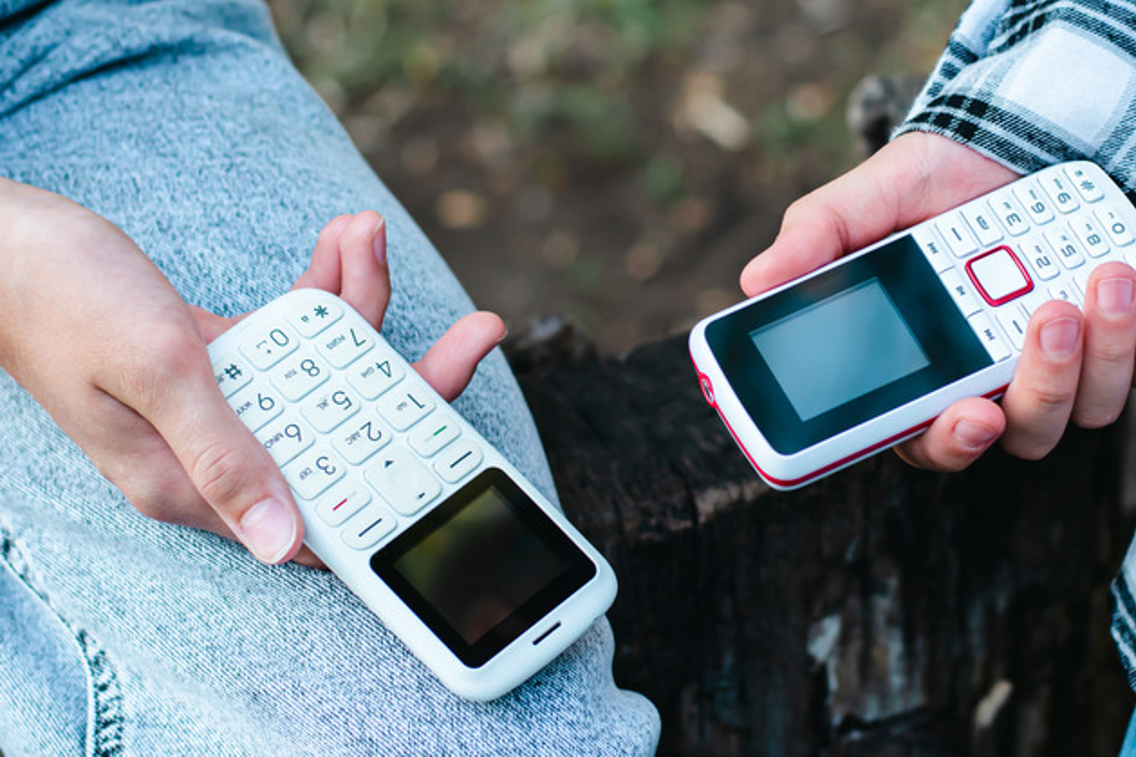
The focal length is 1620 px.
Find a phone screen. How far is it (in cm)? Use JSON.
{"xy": [846, 345], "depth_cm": 43.2}
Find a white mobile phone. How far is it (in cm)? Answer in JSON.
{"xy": [911, 322], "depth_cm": 43.7}
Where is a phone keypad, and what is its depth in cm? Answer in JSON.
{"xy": [345, 420], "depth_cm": 41.7}
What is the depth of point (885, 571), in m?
0.527
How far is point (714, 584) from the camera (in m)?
0.500
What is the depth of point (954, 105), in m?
0.447
